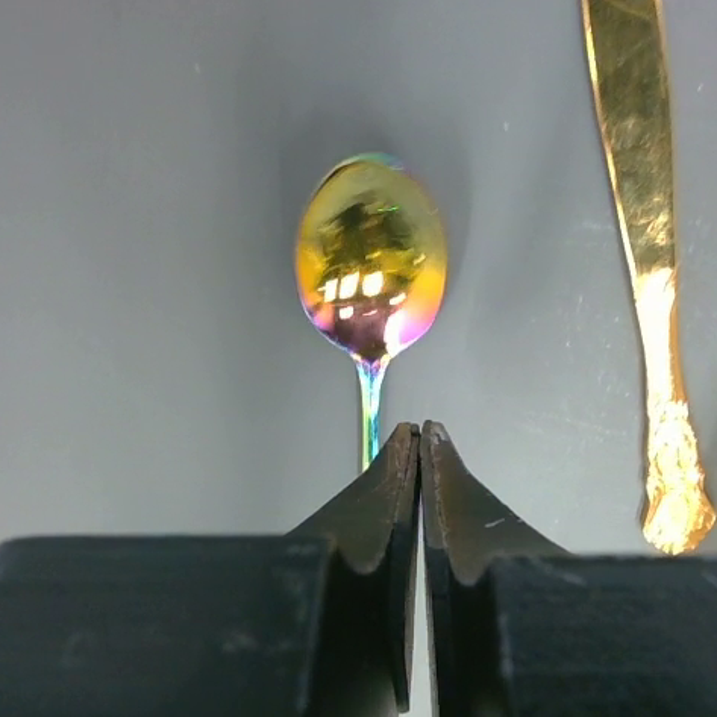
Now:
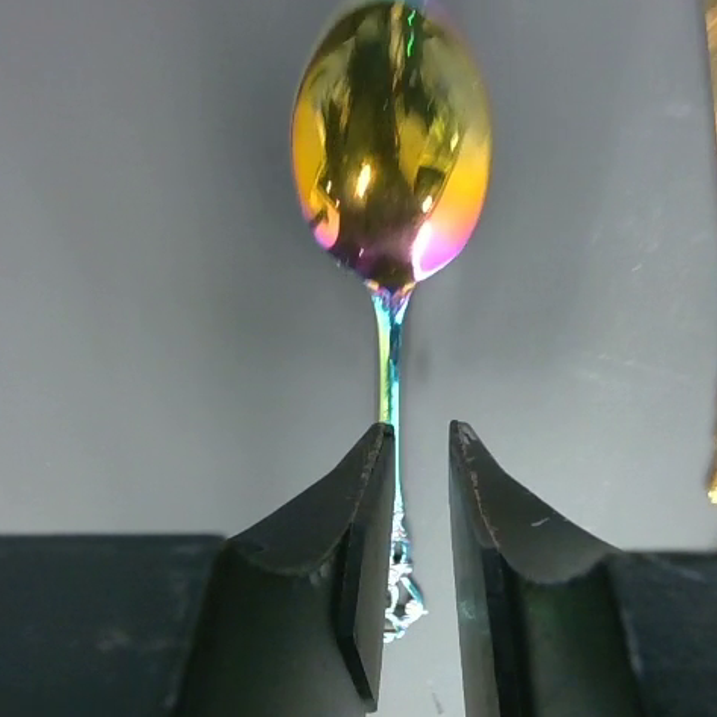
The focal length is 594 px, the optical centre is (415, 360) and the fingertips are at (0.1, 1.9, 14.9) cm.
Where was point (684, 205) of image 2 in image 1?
[601, 295]
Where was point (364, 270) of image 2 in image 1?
[350, 346]
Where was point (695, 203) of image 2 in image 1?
[610, 294]
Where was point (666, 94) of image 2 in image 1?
[580, 216]
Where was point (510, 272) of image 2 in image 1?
[466, 347]
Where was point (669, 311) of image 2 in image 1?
[596, 377]
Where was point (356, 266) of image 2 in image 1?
[344, 343]
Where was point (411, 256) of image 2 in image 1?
[386, 336]
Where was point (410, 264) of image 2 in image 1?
[385, 342]
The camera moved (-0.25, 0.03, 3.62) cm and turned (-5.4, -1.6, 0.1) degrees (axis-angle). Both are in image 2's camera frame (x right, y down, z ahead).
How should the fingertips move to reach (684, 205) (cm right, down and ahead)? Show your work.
Match in image 1: (601, 295)
Lens distortion: small
Corrected for the turn = (601, 295) rotated by (5.4, 1.6, -0.1) degrees = (622, 236)
Shift in x = 622 − 684 = -62 px
Pixels from centre = 622 − 415 = 207 px
Depth = (focal length × move right − pixels from centre × move ahead) / shift = (594 × (-0.25) − 207 × 3.62) / (-62) = (-148.5 − 749.34) / (-62) = -897.84 / (-62) = 14.5 cm
Right of the camera = (x − centre x) × depth / focal length = (684 − 415) × 14.5 / 594 = 6.6 cm
Down from the camera = (y − centre y) × depth / focal length = (205 − 360) × 14.5 / 594 = -3.8 cm
From the fingertips = (right, down, depth) − fingertips = (6.6, -3.8, 14.5) − (0.1, 1.9, 14.9) = (6.5, -5.7, -0.4) cm
If I closed now, would that point be between the fingertips? no
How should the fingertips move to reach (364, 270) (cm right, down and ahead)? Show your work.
Match in image 1: (350, 346)
Lens distortion: small
Corrected for the turn = (350, 346) rotated by (5.4, 1.6, -0.1) degrees = (366, 290)
Shift in y = 290 − 270 = 20 px
Pixels from centre = 290 − 360 = -70 px
Depth = (focal length × move down − pixels from centre × move ahead) / shift = (594 × 0.03 − (-70) × 3.62) / 20 = (17.82 − (-253.4)) / 20 = 271.22 / 20 = 13.6 cm
Right of the camera = (x − centre x) × depth / focal length = (364 − 415) × 13.6 / 594 = -1.2 cm
Down from the camera = (y − centre y) × depth / focal length = (270 − 360) × 13.6 / 594 = -2.1 cm
From the fingertips = (right, down, depth) − fingertips = (-1.2, -2.1, 13.6) − (0.1, 1.9, 14.9) = (-1.3, -4.0, -1.3) cm
If I closed now, would that point be between the fingertips? no
